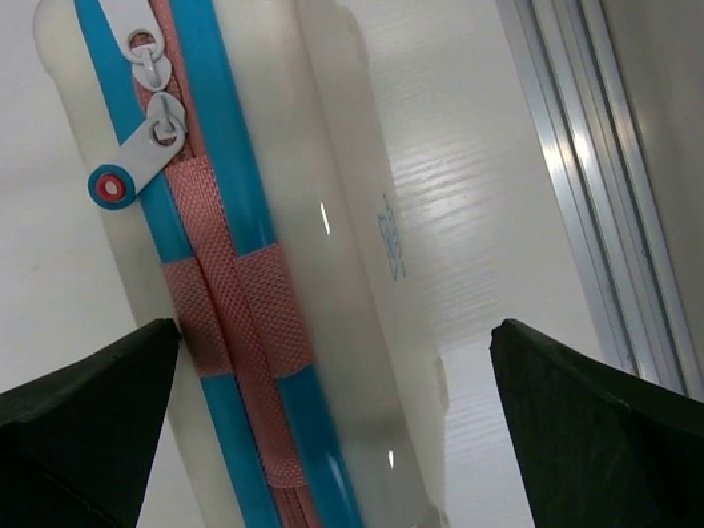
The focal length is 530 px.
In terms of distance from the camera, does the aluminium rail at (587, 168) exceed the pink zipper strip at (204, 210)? yep
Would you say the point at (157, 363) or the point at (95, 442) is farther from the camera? point at (157, 363)
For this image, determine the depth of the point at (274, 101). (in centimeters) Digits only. 12.7
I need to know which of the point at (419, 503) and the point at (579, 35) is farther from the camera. point at (579, 35)
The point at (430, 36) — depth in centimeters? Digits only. 26.7
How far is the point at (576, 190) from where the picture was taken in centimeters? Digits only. 28.4
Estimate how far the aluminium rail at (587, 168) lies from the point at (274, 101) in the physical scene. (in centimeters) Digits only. 21.4
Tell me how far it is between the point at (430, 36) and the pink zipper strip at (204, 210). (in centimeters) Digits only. 18.6
